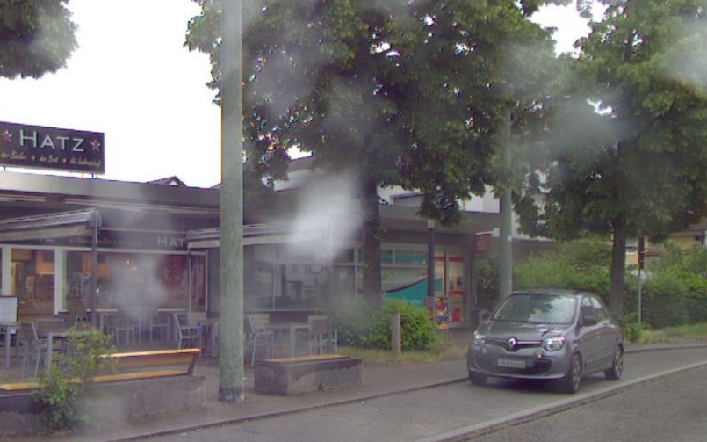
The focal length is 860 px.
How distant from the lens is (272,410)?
10.4 metres

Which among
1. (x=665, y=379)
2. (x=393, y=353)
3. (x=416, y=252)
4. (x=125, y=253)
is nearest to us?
(x=665, y=379)

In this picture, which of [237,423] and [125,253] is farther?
[125,253]

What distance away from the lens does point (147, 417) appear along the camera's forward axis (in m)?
9.50

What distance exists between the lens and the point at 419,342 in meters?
20.1

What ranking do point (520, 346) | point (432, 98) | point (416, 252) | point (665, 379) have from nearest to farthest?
point (520, 346), point (665, 379), point (432, 98), point (416, 252)

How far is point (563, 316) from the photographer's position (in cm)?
1441

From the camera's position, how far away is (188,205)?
22.1 meters

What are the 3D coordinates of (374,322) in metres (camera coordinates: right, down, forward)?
(0.42, 2.18, 19.58)

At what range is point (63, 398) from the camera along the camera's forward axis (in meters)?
8.70

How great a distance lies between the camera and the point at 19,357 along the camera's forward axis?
13344mm

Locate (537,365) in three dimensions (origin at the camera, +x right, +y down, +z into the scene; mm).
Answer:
(2770, 2167, 14183)

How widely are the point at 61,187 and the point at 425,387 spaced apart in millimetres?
10642

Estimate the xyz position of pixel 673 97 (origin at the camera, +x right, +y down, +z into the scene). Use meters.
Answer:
(7.98, -2.99, 24.59)

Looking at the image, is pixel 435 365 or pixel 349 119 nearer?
pixel 435 365

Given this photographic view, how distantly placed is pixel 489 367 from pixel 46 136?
1157 centimetres

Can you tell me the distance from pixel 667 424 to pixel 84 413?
6638 millimetres

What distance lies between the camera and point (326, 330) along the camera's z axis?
58.9ft

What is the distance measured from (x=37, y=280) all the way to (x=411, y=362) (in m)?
14.9

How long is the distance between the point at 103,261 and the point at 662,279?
22.6 meters

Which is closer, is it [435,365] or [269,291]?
[435,365]

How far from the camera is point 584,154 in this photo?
25.9m

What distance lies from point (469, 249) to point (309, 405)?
68.8 ft
